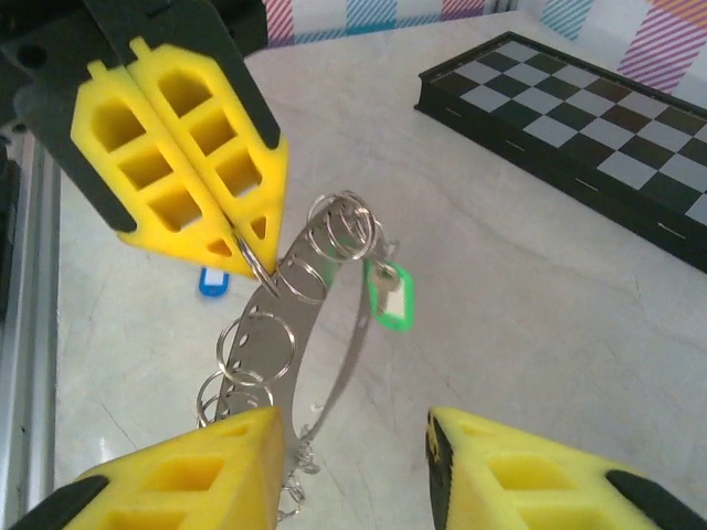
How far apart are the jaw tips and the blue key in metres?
0.280 m
